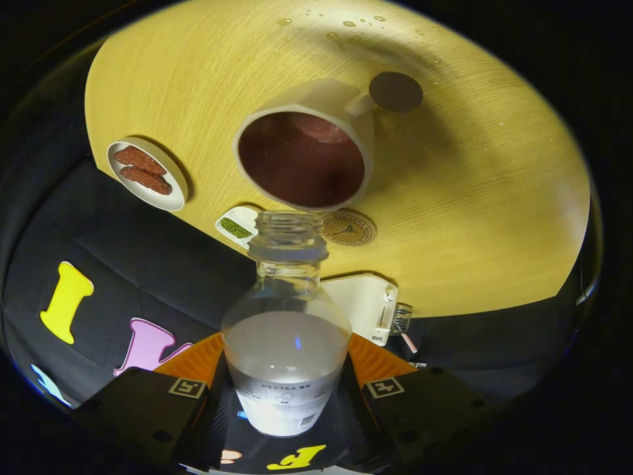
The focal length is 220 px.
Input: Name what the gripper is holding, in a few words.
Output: a clear bottle
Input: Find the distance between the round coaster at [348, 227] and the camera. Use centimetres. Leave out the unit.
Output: 32.4
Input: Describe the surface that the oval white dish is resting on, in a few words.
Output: a light wood-grain table
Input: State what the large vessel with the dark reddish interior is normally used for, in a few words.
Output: holding liquids or food
